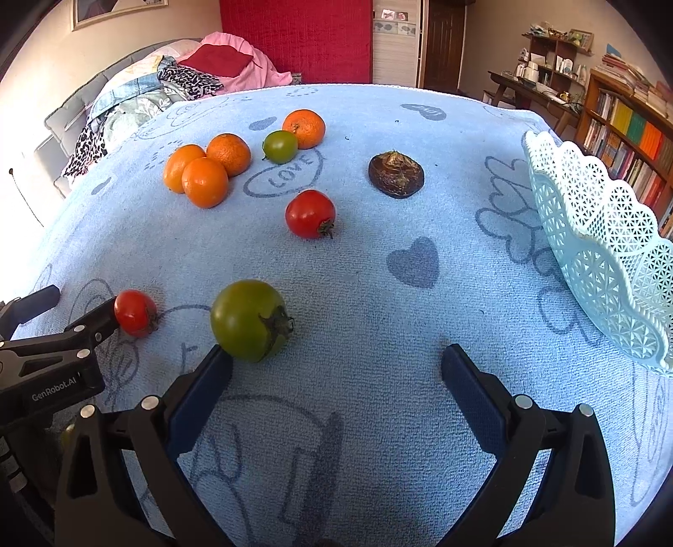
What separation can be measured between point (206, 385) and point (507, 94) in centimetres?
306.7

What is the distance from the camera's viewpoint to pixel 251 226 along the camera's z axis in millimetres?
162

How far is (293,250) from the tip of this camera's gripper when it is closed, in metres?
0.06

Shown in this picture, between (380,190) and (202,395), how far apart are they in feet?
0.55

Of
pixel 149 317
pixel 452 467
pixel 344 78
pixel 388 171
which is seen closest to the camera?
pixel 452 467

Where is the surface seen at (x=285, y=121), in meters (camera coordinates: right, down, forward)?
(-0.044, -0.142, 0.204)

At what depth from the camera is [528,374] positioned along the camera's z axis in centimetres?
9.6

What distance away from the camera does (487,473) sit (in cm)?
7.3

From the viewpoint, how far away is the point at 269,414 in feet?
0.32

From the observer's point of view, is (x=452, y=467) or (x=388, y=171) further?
(x=388, y=171)

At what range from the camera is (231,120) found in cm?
28.0

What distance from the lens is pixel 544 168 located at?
0.09 m

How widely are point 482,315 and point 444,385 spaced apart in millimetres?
44

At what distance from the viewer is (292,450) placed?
8.8cm

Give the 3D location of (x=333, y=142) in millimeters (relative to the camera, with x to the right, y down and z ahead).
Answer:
(0, -128, 226)

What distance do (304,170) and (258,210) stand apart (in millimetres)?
56

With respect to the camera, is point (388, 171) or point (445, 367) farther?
point (388, 171)

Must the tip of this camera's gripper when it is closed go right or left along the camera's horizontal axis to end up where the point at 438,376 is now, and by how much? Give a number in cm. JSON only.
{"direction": "right", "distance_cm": 4.6}

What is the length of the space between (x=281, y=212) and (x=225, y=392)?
4.61 inches

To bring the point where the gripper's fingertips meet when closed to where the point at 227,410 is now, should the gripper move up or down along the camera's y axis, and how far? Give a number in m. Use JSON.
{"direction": "down", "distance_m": 0.024}

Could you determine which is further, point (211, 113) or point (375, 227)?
point (211, 113)

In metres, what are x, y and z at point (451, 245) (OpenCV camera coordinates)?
(0.072, -0.019, 0.146)

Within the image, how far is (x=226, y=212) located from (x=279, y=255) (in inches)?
2.45

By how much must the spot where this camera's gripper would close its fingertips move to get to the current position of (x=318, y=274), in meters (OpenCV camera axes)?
(-0.009, -0.038, 0.009)

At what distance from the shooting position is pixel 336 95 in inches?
13.12

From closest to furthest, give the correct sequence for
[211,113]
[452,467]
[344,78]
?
[452,467] < [211,113] < [344,78]

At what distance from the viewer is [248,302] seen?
9.6cm
